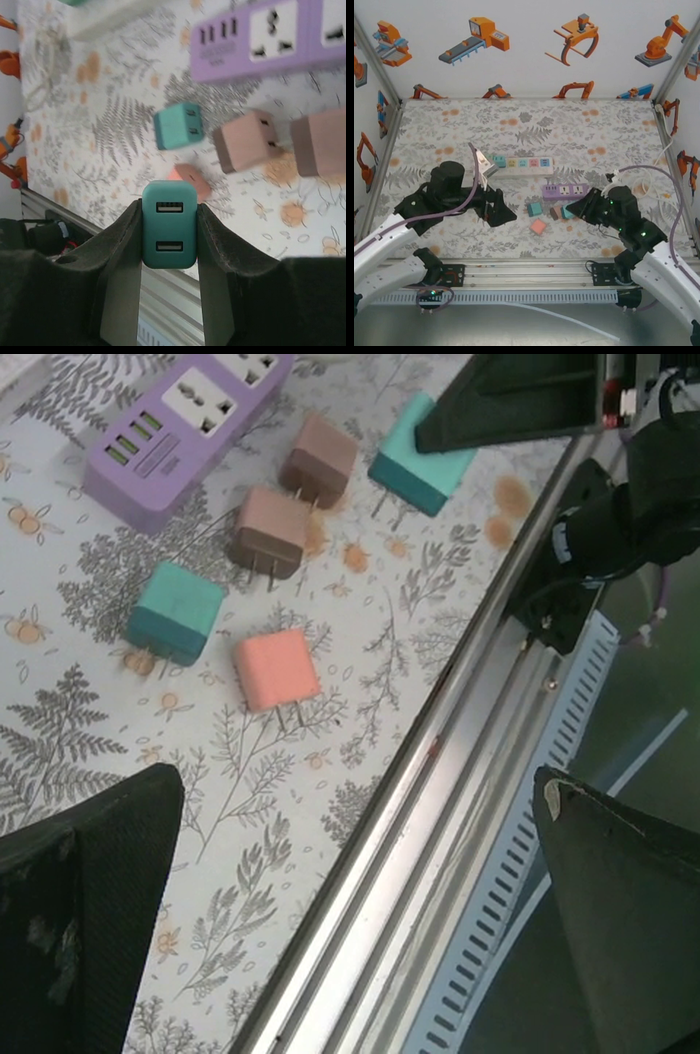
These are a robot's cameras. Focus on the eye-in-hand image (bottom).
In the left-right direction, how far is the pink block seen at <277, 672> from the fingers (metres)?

left 0.045 metres

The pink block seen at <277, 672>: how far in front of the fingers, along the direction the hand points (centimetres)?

around 14.5 centimetres

